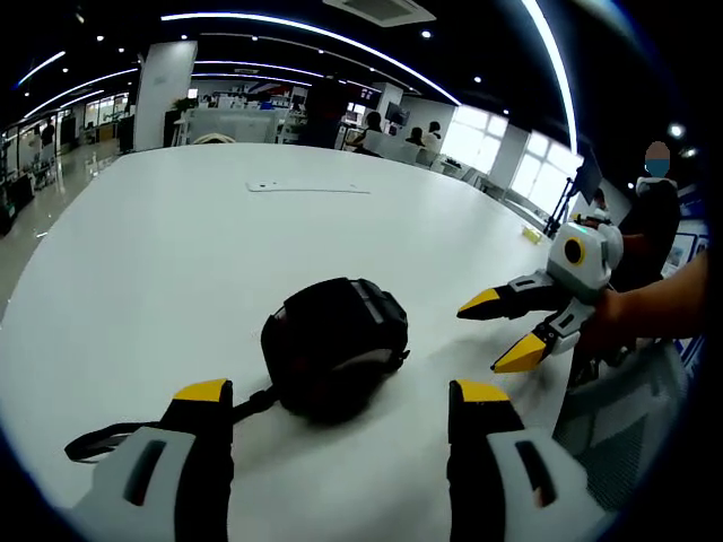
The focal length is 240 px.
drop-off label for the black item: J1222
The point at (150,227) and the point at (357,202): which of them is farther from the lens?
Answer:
The point at (357,202)
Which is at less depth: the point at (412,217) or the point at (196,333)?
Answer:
The point at (196,333)
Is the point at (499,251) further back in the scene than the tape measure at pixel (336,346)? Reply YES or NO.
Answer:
YES
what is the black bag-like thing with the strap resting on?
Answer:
it's resting on the white table.
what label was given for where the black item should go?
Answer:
the black item should go to J1222.
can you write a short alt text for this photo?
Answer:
a wide-angle view from a gripper over a big table in an open office, with people in the background.
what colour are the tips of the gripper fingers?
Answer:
yellow with black
